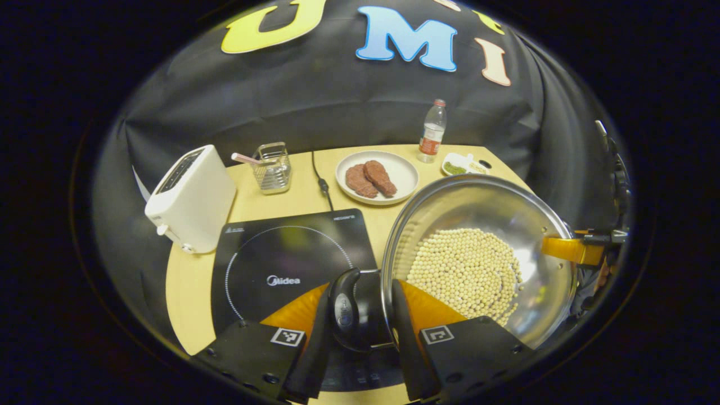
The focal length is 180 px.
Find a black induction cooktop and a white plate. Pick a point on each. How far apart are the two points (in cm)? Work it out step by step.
Black induction cooktop: pixel (281, 255), depth ≈ 13.2 cm
White plate: pixel (401, 170), depth ≈ 24.6 cm
Difference in the image plane ≈ 15.9 cm
Depth difference = 24.6 - 13.2 = 11.4 cm
Distance = √(difference in the image plane² + depth difference²) = √(15.9² + 11.4²) = 19.6 cm
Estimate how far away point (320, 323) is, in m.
0.075
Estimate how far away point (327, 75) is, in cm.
19.6
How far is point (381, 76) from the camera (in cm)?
20.9
